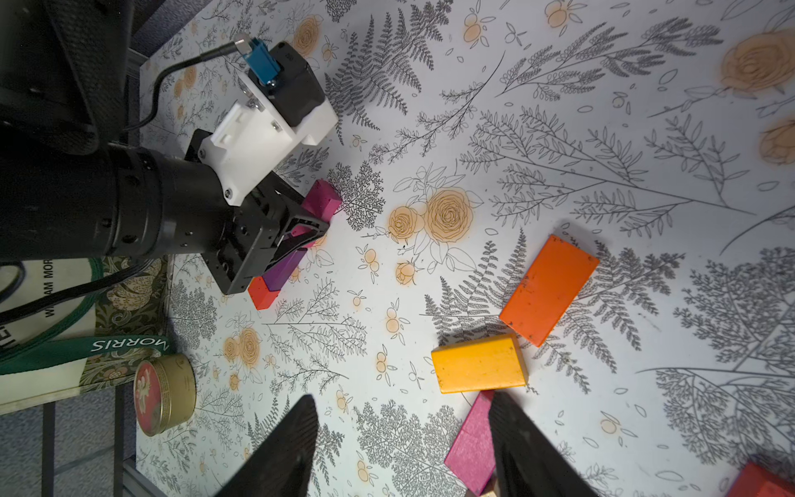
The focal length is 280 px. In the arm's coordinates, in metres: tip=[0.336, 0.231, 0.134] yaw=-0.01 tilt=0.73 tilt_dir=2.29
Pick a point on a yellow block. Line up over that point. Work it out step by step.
Yellow block: pixel (476, 365)
Going straight down, the gripper lands at: (484, 340)
Gap right in the picture ≈ -0.006 m
Gap up in the picture ≈ -0.016 m
Picture right, in the arm's axes = (cos(yaw), sin(yaw)) = (cos(-0.01), sin(-0.01)) = (1.000, -0.010)
Picture up, in the arm's axes = (-sin(yaw), cos(yaw)) = (0.010, 1.000)
Move = gap right * picture right + gap up * picture up = -0.006 * (1.000, -0.010) + (-0.016) * (0.010, 1.000) = (-0.006, -0.016) m
New position = tip + move = (0.336, 0.231) + (-0.006, -0.016) = (0.330, 0.215) m
Distance to move = sqrt((-0.006)^2 + (-0.016)^2) = 0.017 m
Lined up before moving (within 0.02 m)? 0.017 < 0.02, so yes
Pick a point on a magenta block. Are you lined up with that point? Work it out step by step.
Magenta block: pixel (470, 463)
Going straight down, the gripper lands at: (484, 340)
Gap right in the picture ≈ -0.011 m
Gap up in the picture ≈ -0.079 m
Picture right, in the arm's axes = (cos(yaw), sin(yaw)) = (cos(-0.01), sin(-0.01)) = (1.000, -0.010)
Picture up, in the arm's axes = (-sin(yaw), cos(yaw)) = (0.010, 1.000)
Move = gap right * picture right + gap up * picture up = -0.011 * (1.000, -0.010) + (-0.079) * (0.010, 1.000) = (-0.012, -0.079) m
New position = tip + move = (0.336, 0.231) + (-0.012, -0.079) = (0.324, 0.152) m
Distance to move = sqrt((-0.012)^2 + (-0.079)^2) = 0.080 m
Lined up (within 0.02 m)? 0.080 >= 0.02, so no
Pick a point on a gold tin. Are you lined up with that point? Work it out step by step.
Gold tin: pixel (164, 389)
Going straight down, the gripper lands at: (484, 340)
Gap right in the picture ≈ -0.421 m
Gap up in the picture ≈ -0.110 m
Picture right, in the arm's axes = (cos(yaw), sin(yaw)) = (cos(-0.01), sin(-0.01)) = (1.000, -0.010)
Picture up, in the arm's axes = (-sin(yaw), cos(yaw)) = (0.010, 1.000)
Move = gap right * picture right + gap up * picture up = -0.421 * (1.000, -0.010) + (-0.110) * (0.010, 1.000) = (-0.422, -0.106) m
New position = tip + move = (0.336, 0.231) + (-0.422, -0.106) = (-0.086, 0.125) m
Distance to move = sqrt((-0.422)^2 + (-0.106)^2) = 0.435 m
Lined up (within 0.02 m)? 0.435 >= 0.02, so no
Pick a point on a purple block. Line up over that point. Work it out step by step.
Purple block: pixel (277, 282)
Going straight down, the gripper lands at: (484, 340)
Gap right in the picture ≈ -0.221 m
Gap up in the picture ≈ 0.030 m
Picture right, in the arm's axes = (cos(yaw), sin(yaw)) = (cos(-0.01), sin(-0.01)) = (1.000, -0.010)
Picture up, in the arm's axes = (-sin(yaw), cos(yaw)) = (0.010, 1.000)
Move = gap right * picture right + gap up * picture up = -0.221 * (1.000, -0.010) + 0.030 * (0.010, 1.000) = (-0.221, 0.032) m
New position = tip + move = (0.336, 0.231) + (-0.221, 0.032) = (0.115, 0.263) m
Distance to move = sqrt((-0.221)^2 + 0.032^2) = 0.223 m
Lined up before moving (within 0.02 m)? 0.223 >= 0.02, so no
